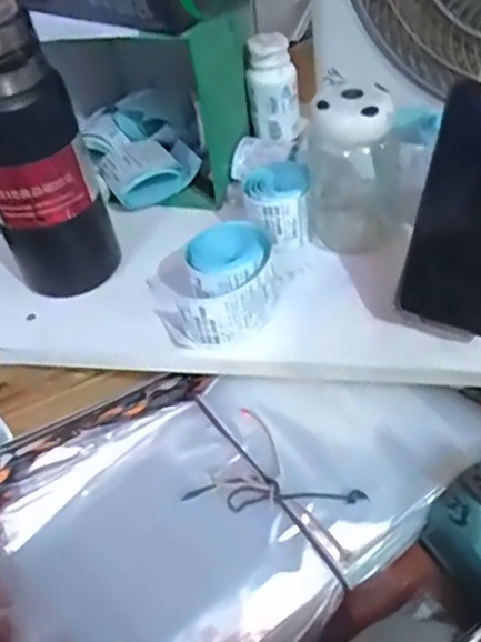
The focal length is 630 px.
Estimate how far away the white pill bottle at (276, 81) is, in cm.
63.0
